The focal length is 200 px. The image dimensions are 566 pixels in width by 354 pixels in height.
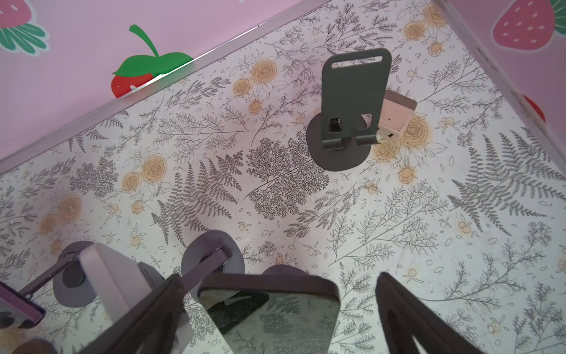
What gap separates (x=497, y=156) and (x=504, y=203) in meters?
0.054

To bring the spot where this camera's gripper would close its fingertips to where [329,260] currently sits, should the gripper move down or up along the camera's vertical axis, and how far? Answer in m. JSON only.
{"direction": "down", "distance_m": 0.051}

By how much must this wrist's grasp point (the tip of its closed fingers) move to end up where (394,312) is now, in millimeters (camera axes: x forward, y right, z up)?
(-14, 47, -3)

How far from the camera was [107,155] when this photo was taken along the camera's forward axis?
31.5cm

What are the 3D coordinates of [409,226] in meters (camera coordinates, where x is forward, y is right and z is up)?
(0.239, 0.156, -0.061)

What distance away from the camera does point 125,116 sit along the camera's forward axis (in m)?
0.324

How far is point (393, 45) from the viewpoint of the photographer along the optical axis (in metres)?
0.283

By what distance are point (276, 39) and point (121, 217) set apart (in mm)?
345

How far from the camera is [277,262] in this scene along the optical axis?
25.1cm

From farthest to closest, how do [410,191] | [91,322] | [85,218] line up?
1. [85,218]
2. [91,322]
3. [410,191]

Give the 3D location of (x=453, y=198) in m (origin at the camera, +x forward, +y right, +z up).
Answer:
(0.238, 0.209, -0.030)

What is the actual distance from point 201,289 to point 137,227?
0.255 meters

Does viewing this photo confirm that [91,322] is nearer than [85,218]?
Yes

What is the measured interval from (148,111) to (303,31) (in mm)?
273

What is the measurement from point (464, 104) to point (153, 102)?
1.468 ft

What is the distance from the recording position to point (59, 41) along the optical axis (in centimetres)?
25.2

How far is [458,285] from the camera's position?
8.71 inches

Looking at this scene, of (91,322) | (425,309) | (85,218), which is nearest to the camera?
(425,309)

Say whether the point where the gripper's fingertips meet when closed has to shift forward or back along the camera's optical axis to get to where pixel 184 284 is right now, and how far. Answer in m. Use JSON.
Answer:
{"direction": "forward", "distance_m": 0.118}

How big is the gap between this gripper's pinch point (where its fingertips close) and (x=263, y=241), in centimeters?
16.9

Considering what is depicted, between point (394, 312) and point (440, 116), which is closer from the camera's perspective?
point (394, 312)

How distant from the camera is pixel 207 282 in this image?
0.312 ft

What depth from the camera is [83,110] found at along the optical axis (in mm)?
346

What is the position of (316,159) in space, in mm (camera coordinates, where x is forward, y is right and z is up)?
(268, 50, 16)

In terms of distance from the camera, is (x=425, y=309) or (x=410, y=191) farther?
(x=410, y=191)

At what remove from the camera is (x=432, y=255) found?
0.230m

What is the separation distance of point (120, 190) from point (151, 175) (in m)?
0.053
